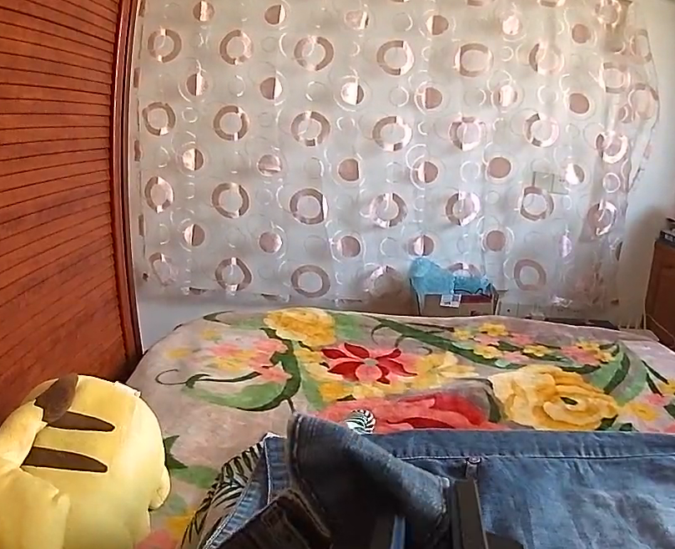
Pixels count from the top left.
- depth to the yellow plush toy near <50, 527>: 0.38 m
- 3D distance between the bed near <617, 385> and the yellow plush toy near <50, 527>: 1.19 m
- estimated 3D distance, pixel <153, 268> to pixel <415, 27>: 1.45 m
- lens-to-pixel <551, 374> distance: 1.14 m
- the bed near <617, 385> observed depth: 1.10 m
